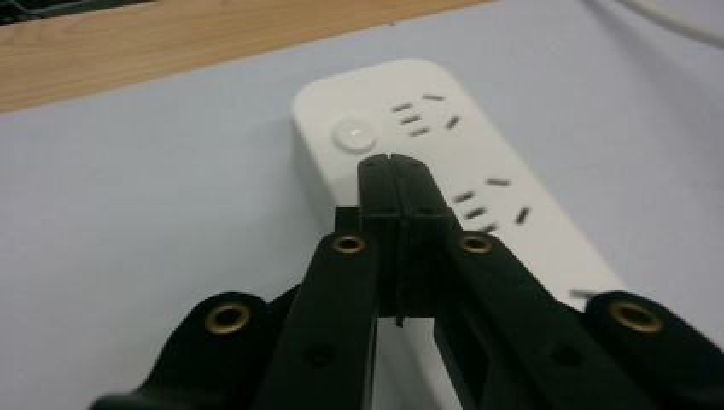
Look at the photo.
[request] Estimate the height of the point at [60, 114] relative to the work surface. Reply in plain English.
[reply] It's 0 mm up.
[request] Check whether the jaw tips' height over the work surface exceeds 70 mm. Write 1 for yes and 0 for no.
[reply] 0
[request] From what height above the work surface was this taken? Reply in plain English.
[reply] It's 131 mm up.
